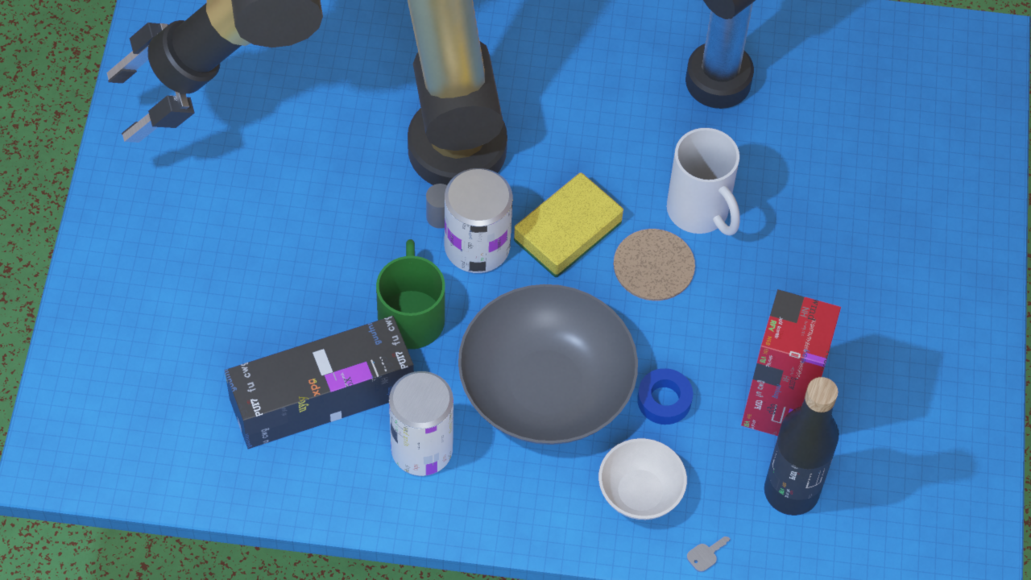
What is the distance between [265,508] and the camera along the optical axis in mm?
2486

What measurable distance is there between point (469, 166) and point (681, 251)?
259 millimetres

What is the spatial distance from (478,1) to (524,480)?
2.078ft

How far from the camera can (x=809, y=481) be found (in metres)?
2.425

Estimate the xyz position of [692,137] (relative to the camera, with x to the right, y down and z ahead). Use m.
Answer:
(0.196, -0.169, 2.614)

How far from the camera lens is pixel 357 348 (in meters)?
2.504

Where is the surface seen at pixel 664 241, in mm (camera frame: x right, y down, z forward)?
(169, -55, 2658)

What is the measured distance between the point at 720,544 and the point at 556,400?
0.239m

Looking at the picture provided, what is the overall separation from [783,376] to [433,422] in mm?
364

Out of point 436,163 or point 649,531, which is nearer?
point 649,531

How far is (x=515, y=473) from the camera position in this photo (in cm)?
251.4

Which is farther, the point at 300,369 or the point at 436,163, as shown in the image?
the point at 436,163

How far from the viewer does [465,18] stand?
2.452 m

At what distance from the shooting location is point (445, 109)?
255.8 centimetres

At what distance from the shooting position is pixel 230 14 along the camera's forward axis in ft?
7.707

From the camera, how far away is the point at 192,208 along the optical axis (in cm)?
266.7
